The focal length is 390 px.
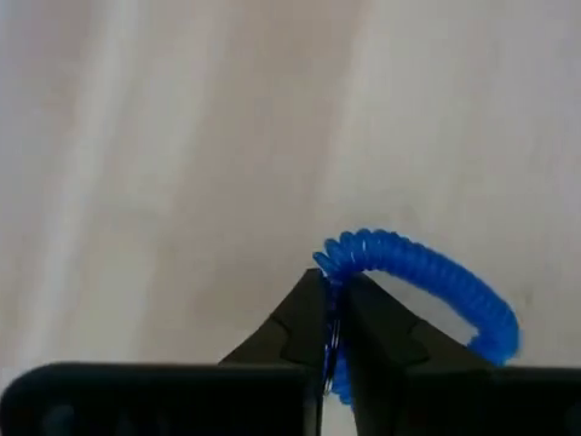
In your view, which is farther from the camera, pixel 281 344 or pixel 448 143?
pixel 448 143

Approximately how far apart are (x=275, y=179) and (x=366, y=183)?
0.096 ft

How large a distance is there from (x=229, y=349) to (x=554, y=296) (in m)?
0.103

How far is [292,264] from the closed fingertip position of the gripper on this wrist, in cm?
2.1

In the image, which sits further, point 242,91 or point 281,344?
point 242,91

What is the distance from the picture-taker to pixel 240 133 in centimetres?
13.1

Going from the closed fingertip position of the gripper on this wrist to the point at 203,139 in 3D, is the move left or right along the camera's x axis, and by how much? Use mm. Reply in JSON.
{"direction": "left", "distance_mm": 41}

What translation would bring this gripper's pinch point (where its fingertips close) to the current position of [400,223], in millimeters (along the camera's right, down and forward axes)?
(23, -18, 14)

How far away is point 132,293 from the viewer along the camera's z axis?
13.3 cm

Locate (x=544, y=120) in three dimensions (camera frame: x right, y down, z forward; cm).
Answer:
(7.9, -3.0, 12.0)

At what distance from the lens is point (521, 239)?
4.68 inches

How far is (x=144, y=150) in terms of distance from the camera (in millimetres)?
135

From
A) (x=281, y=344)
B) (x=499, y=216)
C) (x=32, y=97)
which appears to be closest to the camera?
(x=281, y=344)

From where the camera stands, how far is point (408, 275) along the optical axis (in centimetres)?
10.8

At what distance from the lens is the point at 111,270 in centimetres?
13.4

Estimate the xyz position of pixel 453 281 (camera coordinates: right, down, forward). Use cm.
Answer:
(4.5, 1.8, 10.8)

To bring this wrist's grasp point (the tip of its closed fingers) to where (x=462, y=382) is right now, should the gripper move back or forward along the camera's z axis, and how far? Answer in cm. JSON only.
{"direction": "back", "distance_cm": 7.0}

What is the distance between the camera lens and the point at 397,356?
0.201ft

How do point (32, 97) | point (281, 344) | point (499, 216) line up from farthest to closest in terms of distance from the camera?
1. point (32, 97)
2. point (499, 216)
3. point (281, 344)

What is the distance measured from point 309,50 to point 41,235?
4.44 inches

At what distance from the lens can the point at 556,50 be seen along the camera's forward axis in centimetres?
12.1

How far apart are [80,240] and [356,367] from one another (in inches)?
4.11

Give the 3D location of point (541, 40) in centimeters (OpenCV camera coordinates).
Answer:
(7.9, -5.6, 12.2)

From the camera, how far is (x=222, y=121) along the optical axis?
0.434ft

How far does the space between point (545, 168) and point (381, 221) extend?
5.3 cm
